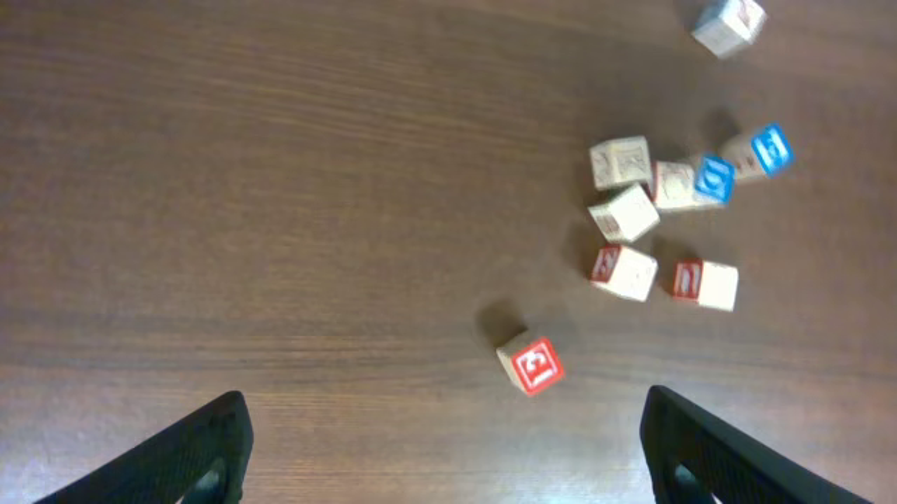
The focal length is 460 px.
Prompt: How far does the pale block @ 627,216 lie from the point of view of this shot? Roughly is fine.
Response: 32 cm from the camera.

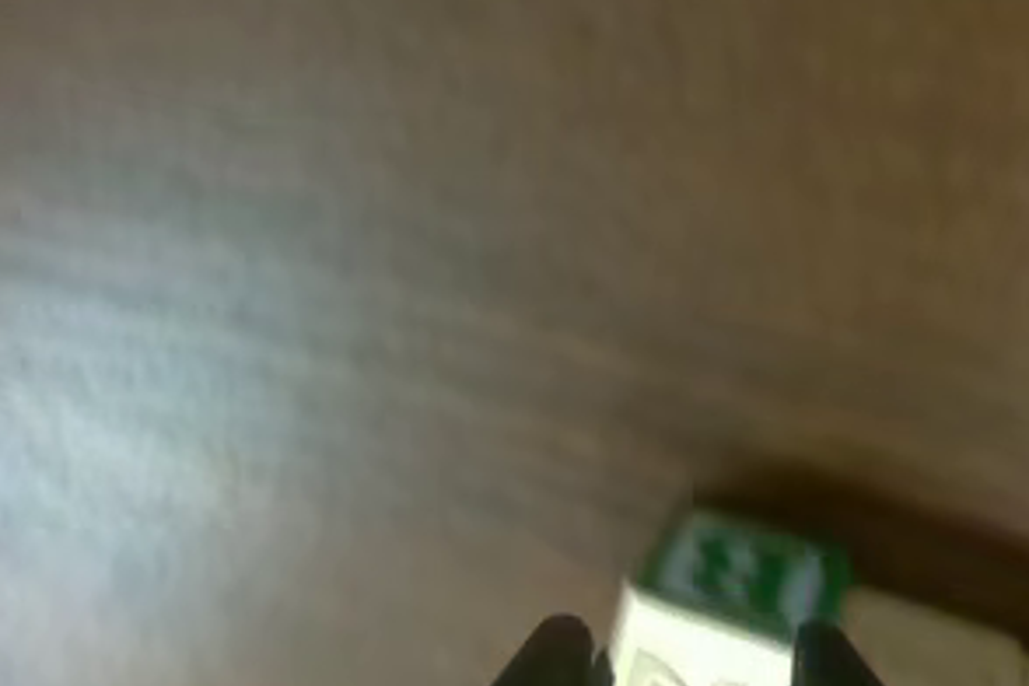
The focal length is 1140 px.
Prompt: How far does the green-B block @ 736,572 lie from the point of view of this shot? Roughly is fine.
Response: 17 cm from the camera.

